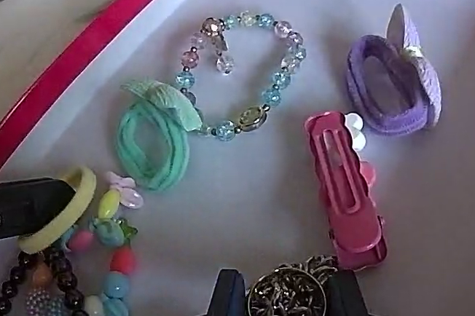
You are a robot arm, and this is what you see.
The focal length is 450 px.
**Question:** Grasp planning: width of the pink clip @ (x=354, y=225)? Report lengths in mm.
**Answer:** 15 mm

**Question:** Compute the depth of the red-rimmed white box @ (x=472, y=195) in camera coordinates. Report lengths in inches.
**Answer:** 5.3 in

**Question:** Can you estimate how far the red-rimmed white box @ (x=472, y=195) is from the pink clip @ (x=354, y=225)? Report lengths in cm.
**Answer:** 4.2 cm

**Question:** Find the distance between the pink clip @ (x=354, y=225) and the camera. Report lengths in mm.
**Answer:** 129 mm

